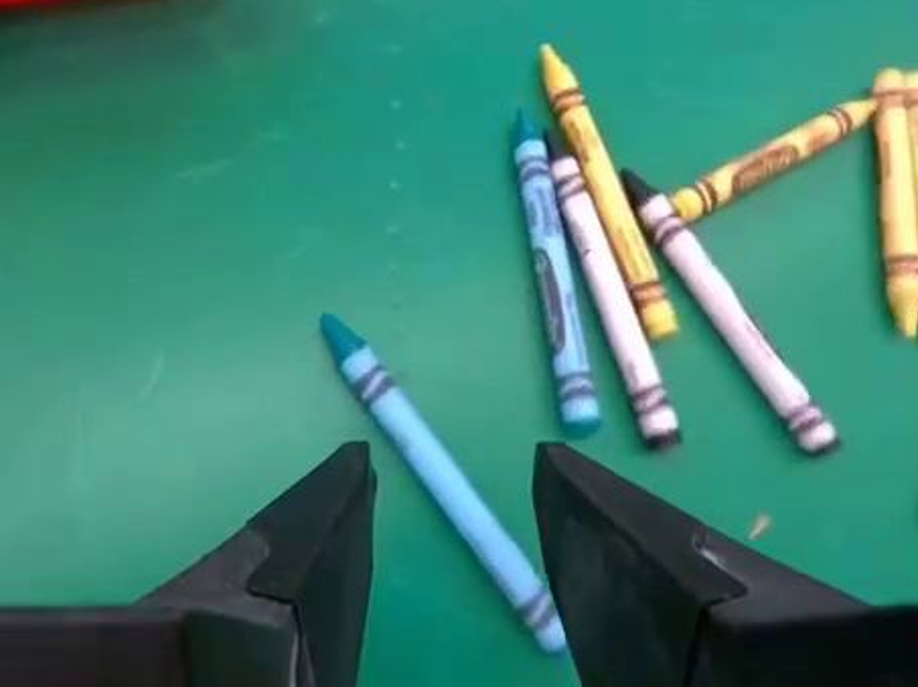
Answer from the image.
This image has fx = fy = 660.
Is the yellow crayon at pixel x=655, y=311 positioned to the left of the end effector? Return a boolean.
false
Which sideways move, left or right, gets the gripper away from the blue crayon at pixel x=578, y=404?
left
